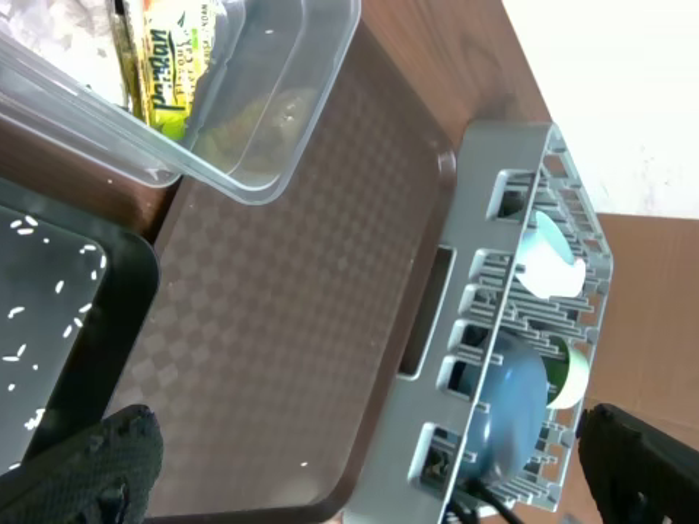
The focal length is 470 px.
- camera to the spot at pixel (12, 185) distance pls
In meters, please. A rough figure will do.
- 0.22 m or so.
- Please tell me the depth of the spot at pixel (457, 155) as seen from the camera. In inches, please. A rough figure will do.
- 22 in from the camera.
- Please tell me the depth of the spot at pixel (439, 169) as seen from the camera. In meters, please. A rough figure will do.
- The spot at pixel (439, 169) sits about 0.53 m away.
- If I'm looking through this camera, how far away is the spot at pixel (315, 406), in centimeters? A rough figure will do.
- Maybe 43 cm.
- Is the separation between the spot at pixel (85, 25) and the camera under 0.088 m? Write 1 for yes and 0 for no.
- 0
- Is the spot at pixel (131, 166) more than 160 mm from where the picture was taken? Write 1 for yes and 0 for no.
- 1
